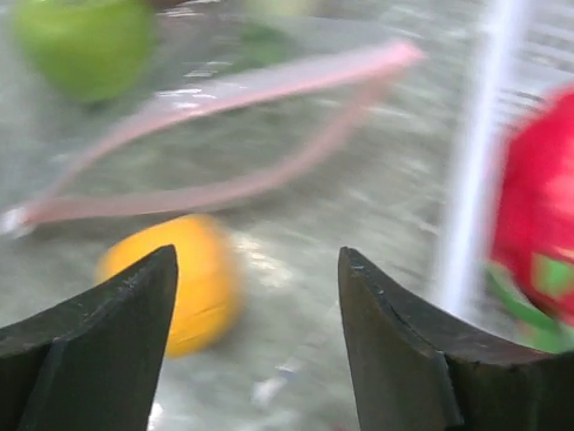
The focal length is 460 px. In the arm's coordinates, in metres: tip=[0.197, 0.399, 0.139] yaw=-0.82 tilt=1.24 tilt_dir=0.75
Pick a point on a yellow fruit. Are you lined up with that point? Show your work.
Yellow fruit: at (209, 303)
Spot straight below the gripper: (265, 312)
Offset right in the image ≈ -0.026 m
Offset up in the image ≈ -0.002 m
Image right, in the arm's axes = (cos(yaw), sin(yaw)) = (cos(-0.82), sin(-0.82)) = (0.682, -0.731)
Image up, in the arm's axes = (-sin(yaw), cos(yaw)) = (0.731, 0.682)
Move = offset right × image right + offset up × image up = -0.026 × (0.682, -0.731) + (-0.002) × (0.731, 0.682) = (-0.019, 0.018) m
Goal = tip + move = (0.197, 0.399) + (-0.019, 0.018) = (0.178, 0.417) m
Distance to move = √((-0.019)² + 0.018²) = 0.026 m
Lined up (within 0.02 m)? 0.026 ≥ 0.02, so no
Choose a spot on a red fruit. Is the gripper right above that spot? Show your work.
Red fruit: at (566, 228)
Spot straight below the gripper: (265, 312)
Offset right in the image ≈ 0.132 m
Offset up in the image ≈ 0.024 m
Image right, in the arm's axes = (cos(yaw), sin(yaw)) = (cos(-0.82), sin(-0.82)) = (0.682, -0.731)
Image up, in the arm's axes = (-sin(yaw), cos(yaw)) = (0.731, 0.682)
Move = offset right × image right + offset up × image up = 0.132 × (0.682, -0.731) + 0.024 × (0.731, 0.682) = (0.108, -0.080) m
Goal = tip + move = (0.197, 0.399) + (0.108, -0.080) = (0.305, 0.319) m
Distance to move = √(0.108² + (-0.080)²) = 0.134 m
Lined up (within 0.02 m)? 0.134 ≥ 0.02, so no
